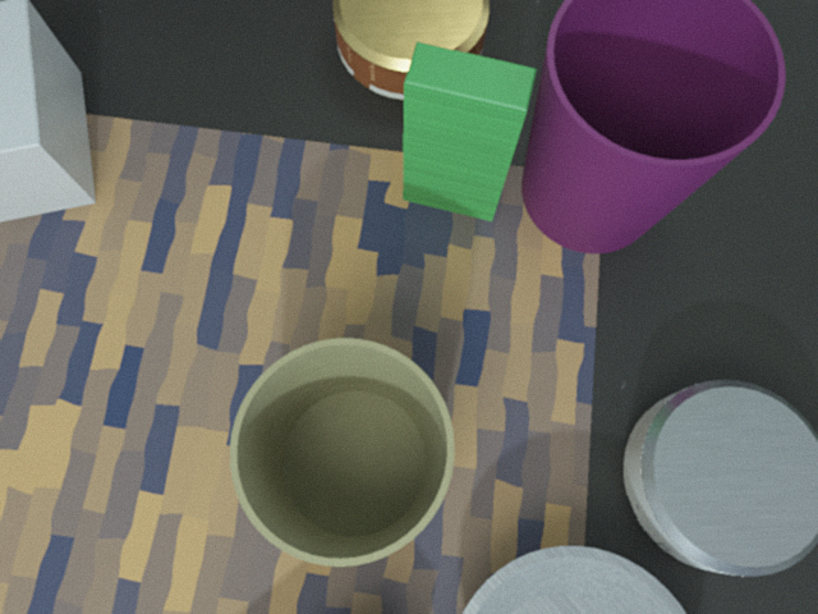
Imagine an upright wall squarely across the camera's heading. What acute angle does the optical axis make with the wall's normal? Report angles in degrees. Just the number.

73

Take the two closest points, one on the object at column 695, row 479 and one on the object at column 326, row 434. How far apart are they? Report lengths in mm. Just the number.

89

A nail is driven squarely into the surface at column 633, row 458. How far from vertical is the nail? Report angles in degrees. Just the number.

90

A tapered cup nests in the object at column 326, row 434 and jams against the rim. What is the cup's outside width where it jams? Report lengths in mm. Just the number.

80

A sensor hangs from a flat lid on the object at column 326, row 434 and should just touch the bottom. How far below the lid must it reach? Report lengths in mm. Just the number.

75

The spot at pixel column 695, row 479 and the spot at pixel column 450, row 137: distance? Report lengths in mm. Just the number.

184

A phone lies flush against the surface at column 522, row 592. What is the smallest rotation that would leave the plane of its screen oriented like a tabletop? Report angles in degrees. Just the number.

55

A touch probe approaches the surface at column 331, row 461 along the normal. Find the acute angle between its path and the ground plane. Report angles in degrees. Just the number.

90

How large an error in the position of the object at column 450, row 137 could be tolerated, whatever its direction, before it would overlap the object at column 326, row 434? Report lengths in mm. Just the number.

98

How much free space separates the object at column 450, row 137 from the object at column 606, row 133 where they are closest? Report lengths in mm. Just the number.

3

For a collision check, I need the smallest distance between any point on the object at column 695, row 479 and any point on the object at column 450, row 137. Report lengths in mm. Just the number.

125

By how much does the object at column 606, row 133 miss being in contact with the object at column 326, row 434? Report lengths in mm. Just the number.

106

